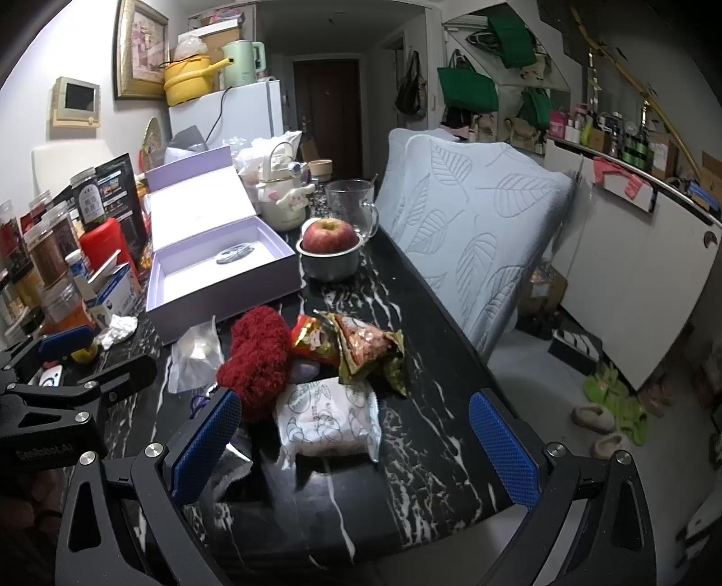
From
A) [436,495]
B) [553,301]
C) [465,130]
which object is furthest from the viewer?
[465,130]

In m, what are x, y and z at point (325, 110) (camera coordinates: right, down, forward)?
(-0.407, -2.717, 3.121)

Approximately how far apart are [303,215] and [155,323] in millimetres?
390

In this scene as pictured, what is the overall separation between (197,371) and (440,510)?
0.282 m

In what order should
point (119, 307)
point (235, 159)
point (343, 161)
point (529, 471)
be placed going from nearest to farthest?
point (529, 471)
point (119, 307)
point (235, 159)
point (343, 161)

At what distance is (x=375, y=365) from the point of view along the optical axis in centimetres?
24.4

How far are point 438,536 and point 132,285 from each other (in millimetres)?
572

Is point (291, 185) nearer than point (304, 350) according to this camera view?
No

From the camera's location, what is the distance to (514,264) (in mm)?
376

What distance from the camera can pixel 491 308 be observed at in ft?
1.378

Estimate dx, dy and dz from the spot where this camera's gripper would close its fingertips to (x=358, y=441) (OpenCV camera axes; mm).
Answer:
(2, 65, 63)

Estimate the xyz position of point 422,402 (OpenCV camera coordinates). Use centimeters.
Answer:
(6.4, 9.0, 24.9)

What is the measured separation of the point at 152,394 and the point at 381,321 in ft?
0.977

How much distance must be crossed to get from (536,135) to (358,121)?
8.185 ft

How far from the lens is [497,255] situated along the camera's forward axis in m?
0.409

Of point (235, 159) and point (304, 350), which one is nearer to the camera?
point (304, 350)

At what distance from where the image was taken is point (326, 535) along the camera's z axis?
15.5cm

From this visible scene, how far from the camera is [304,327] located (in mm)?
269

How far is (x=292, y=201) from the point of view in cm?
51.7

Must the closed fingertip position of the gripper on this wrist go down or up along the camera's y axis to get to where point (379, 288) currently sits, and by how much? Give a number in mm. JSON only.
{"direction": "up", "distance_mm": 64}

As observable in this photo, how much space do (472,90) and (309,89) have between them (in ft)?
8.401

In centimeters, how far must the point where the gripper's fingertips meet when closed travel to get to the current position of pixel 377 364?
12.9

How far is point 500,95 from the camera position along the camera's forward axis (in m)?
1.521

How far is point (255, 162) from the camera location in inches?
22.41

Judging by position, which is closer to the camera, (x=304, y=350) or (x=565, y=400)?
(x=304, y=350)

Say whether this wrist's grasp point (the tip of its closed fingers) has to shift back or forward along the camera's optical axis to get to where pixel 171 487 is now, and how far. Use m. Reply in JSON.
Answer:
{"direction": "back", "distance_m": 0.077}

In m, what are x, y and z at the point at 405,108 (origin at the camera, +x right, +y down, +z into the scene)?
(0.417, -1.655, 1.850)
